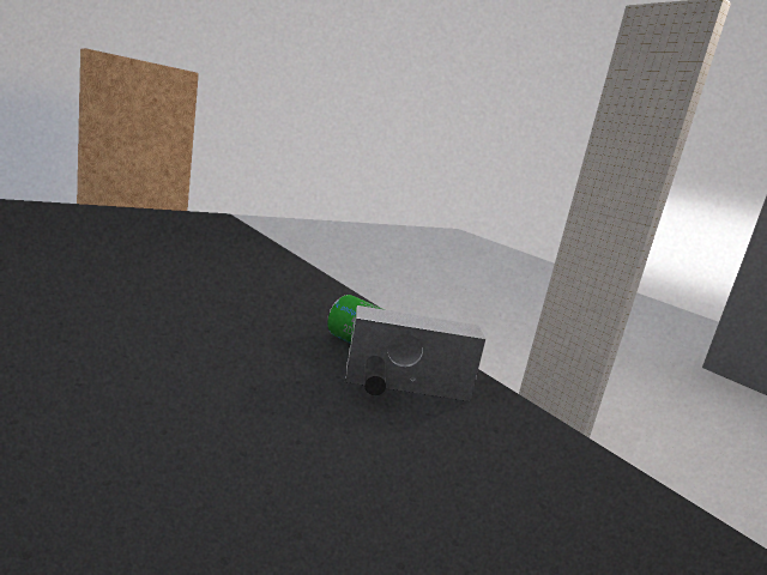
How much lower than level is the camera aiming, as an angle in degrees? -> 16
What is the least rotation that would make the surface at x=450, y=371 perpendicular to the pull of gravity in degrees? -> 90
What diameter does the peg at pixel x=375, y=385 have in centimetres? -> 2.4
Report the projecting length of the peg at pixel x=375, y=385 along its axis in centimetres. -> 5.7
